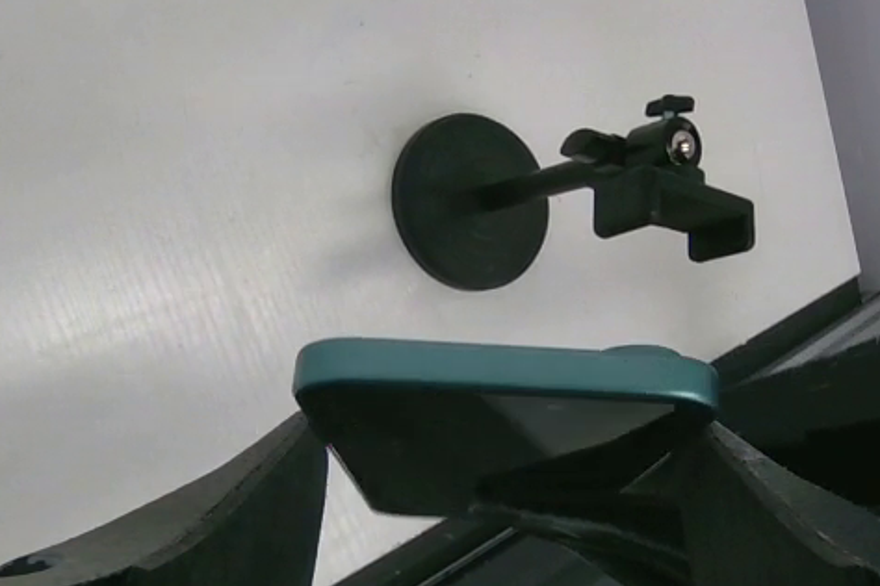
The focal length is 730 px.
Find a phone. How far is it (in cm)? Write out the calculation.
Position in the image: (426, 421)
Opposite edges: (311, 425), (686, 436)
Span in pixels = sqrt((686 - 311)**2 + (436 - 425)**2) = 375 px
True span ~ 7.0 cm
Distance from the camera = focal length * true span / span in pixels = 730 * 7.0 / 375 = 13.6 cm
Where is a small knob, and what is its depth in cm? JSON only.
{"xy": [669, 106], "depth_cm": 33.1}
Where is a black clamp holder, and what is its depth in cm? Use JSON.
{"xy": [470, 191], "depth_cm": 44.9}
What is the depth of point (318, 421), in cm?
13.0
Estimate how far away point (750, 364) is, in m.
0.651
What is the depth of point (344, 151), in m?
0.421
